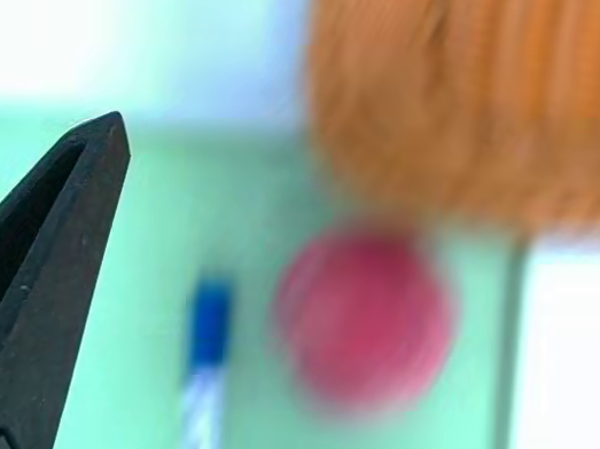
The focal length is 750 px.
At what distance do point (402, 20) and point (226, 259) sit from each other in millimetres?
127

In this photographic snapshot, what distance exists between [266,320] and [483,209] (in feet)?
0.413

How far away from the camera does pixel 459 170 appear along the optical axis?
0.771 ft

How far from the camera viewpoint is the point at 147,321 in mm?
334

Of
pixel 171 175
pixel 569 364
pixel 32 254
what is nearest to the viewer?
pixel 32 254

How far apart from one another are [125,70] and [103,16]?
3.0 centimetres

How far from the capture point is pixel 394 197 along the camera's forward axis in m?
0.237

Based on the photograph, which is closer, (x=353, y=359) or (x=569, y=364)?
(x=353, y=359)

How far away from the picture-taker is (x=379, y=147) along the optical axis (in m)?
0.238

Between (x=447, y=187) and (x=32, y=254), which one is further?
(x=447, y=187)

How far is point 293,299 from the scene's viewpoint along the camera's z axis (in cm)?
25.8

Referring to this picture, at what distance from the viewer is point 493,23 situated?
1.001 feet

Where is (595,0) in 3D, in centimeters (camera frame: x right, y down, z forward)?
(12.3, -9.3, 29.9)

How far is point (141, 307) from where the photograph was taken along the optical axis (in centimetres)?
33.6

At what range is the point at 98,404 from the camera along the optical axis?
13.17 inches

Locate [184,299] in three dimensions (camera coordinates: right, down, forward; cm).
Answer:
(-5.0, 3.2, 33.3)

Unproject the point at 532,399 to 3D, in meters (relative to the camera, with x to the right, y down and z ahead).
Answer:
(0.095, 0.071, 0.305)

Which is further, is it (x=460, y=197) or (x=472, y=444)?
(x=472, y=444)

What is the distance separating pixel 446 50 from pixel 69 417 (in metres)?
0.227

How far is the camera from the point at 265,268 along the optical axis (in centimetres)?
32.7

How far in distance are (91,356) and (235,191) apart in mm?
96

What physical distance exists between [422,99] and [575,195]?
0.092 meters

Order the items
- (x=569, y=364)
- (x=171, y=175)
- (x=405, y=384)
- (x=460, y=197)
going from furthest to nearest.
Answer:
(x=171, y=175), (x=569, y=364), (x=405, y=384), (x=460, y=197)
